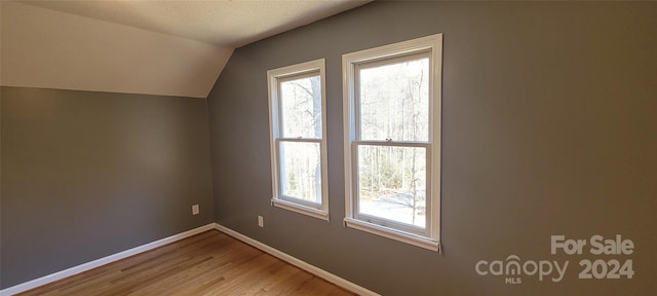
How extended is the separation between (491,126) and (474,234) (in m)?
0.67

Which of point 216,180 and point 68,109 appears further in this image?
point 216,180

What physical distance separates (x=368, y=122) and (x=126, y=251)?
3059 millimetres

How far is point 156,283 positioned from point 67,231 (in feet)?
3.53

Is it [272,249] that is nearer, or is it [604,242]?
[604,242]

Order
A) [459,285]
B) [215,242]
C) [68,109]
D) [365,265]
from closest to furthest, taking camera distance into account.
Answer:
[459,285]
[365,265]
[68,109]
[215,242]

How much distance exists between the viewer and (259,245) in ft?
10.3

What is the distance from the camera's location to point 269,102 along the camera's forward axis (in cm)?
278

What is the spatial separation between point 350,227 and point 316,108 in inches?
43.9

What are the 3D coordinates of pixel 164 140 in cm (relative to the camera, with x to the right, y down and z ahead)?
(-201, -9, 328)

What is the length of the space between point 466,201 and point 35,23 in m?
3.32

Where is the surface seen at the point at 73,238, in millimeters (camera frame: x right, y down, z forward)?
(-2548, 908, 2664)

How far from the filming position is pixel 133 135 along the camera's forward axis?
9.93ft

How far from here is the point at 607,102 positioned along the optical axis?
4.10 feet

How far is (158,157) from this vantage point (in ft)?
10.6

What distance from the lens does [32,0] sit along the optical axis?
181cm

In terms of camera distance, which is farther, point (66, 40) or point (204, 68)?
point (204, 68)

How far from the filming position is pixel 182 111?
341cm

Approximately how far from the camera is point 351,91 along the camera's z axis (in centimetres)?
216

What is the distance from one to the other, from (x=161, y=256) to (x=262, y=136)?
177 centimetres

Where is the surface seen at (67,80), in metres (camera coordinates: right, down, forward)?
(-2.44, -0.63, 2.49)

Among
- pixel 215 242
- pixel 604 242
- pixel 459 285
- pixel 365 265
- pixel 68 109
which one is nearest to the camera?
pixel 604 242

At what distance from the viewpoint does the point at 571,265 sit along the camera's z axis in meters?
1.41
